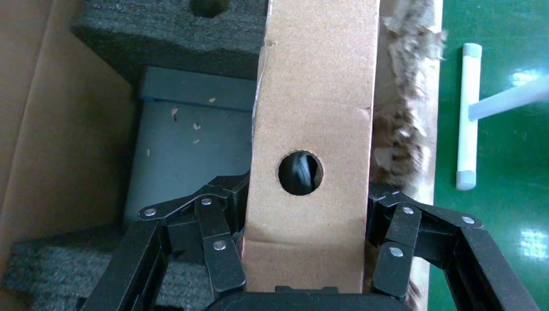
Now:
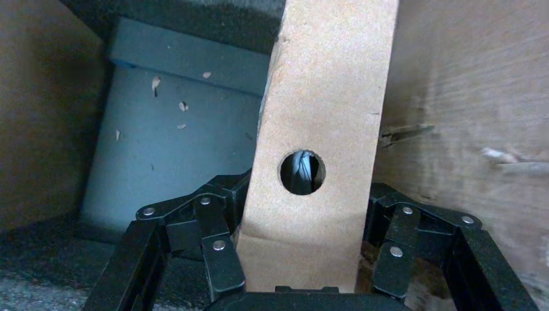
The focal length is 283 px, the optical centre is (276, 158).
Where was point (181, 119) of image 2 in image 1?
[195, 136]
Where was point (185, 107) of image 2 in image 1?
[198, 127]
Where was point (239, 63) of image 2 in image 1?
[235, 89]
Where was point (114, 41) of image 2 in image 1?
[142, 83]
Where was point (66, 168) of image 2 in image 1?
[110, 182]
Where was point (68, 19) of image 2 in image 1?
[109, 71]
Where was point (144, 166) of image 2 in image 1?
[169, 174]
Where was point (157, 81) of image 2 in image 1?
[176, 109]
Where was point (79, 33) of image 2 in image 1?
[116, 80]
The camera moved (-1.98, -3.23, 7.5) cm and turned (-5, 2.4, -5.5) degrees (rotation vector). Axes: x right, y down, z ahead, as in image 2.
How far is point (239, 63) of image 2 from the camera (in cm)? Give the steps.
Match in image 1: (235, 89)
Lens distortion: small
Without the rotation = (235, 89) rotated by (5, -2.4, 5.5) degrees = (230, 57)
Shift in x = 230 - 239 = -9 px, too small to triangulate
Depth by eye: about 27.0 cm
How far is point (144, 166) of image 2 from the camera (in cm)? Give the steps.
Match in image 1: (169, 174)
Lens distortion: small
Without the rotation = (169, 174) rotated by (5, -2.4, 5.5) degrees = (155, 138)
Shift in y = 138 - 166 = -28 px
Pixels from centre = 138 - 158 = -20 px
Depth = (focal length * move down - pixels from centre * move ahead) / shift = (283 * (-3.23) - (-20) * 7.5) / (-28) = (-914.09 - (-150)) / (-28) = -764.09 / (-28) = 27.3 cm
